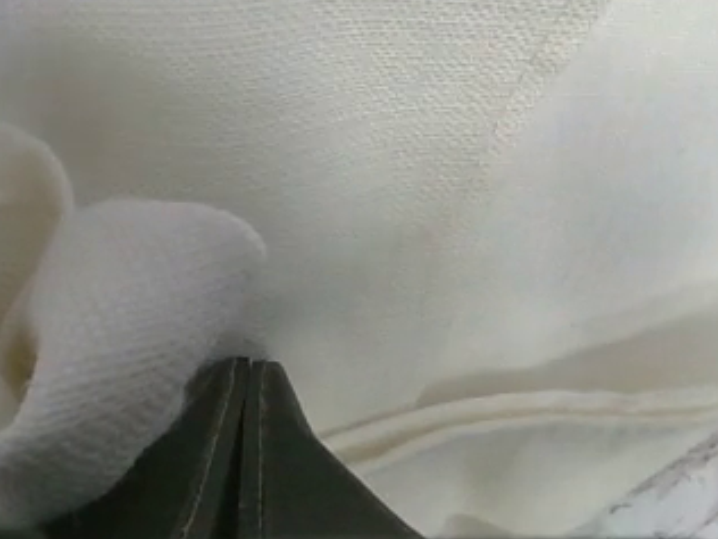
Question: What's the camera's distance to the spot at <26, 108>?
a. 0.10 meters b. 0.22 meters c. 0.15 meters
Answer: a.

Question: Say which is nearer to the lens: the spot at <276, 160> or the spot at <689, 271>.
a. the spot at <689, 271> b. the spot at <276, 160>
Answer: b.

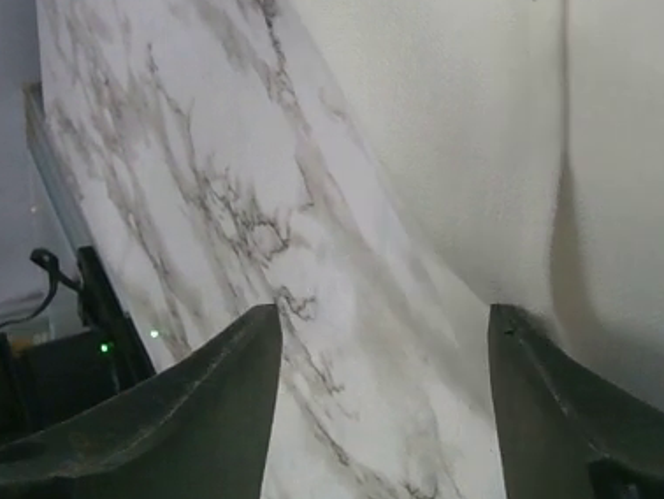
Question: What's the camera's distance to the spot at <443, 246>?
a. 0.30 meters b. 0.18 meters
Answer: b.

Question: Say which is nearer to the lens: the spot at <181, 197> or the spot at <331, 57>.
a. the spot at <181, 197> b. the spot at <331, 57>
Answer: b.

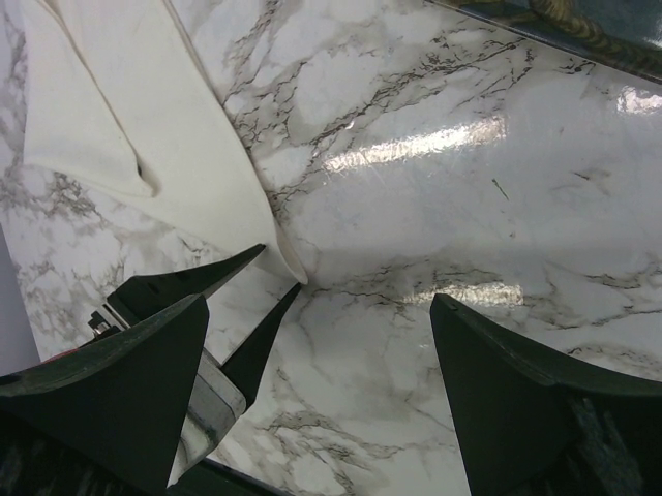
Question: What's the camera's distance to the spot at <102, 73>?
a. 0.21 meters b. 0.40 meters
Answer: b.

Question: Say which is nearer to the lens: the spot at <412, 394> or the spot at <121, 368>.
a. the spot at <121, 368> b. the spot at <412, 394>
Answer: a.

